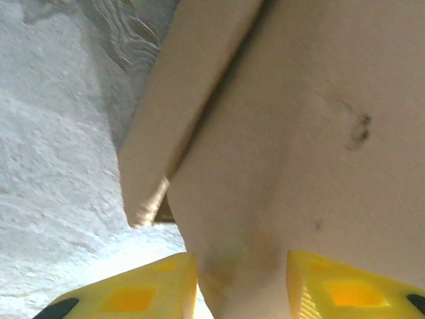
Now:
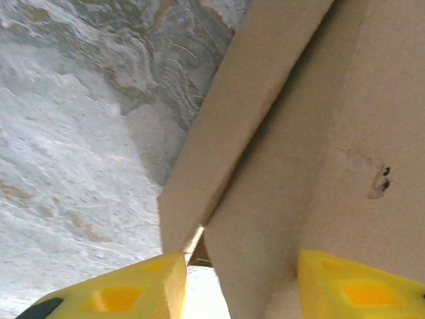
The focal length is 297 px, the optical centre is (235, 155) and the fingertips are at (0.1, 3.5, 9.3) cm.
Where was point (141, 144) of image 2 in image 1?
[53, 69]
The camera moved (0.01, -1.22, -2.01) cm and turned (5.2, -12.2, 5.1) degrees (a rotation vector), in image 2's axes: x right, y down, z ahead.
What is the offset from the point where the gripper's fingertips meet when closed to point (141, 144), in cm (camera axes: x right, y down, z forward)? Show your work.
In image 1: (53, 69)
Lens distortion: small
With the camera's turn undone = (53, 69) rotated by (-5.2, 12.2, -5.1) degrees = (129, 116)
Disparity in y = 116 - 144 = -28 px
Pixels from centre = 116 - 155 = -39 px
Depth = (focal length * move down - pixels from centre * move ahead) / disparity = (297 * (-1.22) - (-39) * (-2.01)) / (-28) = (-362.34 - 78.39) / (-28) = -440.73 / (-28) = 15.7 cm
Right of the camera = (x - centre x) * depth / focal length = (141 - 235) * 15.7 / 297 = -5.0 cm
Down from the camera = (y - centre y) * depth / focal length = (144 - 155) * 15.7 / 297 = -0.6 cm
Offset = (right, down, depth) - fingertips = (-5.0, -0.6, 15.7) - (0.1, 3.5, 9.3) = (-5.1, -4.1, 6.4) cm
Between the fingers? no
